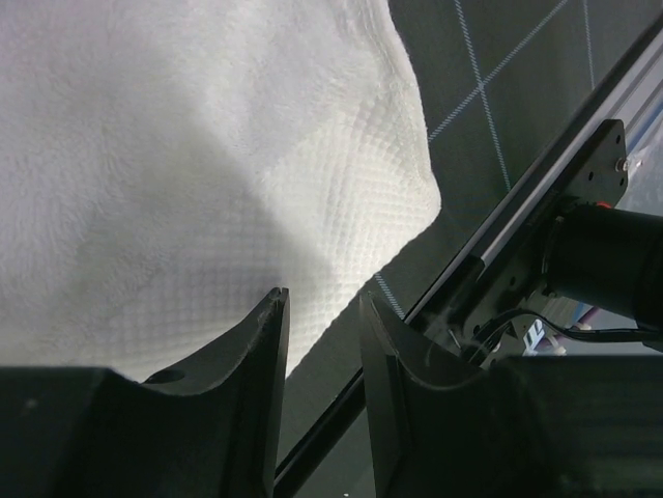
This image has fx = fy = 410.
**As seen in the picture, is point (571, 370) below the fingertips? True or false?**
true

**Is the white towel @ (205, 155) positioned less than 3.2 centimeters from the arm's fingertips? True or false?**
false

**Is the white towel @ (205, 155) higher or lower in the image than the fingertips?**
higher

